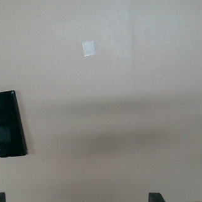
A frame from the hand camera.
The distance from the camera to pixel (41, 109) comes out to 21.7 inches.
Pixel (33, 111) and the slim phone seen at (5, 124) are 3.0 inches apart.
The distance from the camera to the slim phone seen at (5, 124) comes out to 21.9 inches.
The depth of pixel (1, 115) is 21.8 inches.
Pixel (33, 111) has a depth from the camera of 21.8 inches.
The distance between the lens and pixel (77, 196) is 22.9 inches.
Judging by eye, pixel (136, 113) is 21.2 inches from the camera.
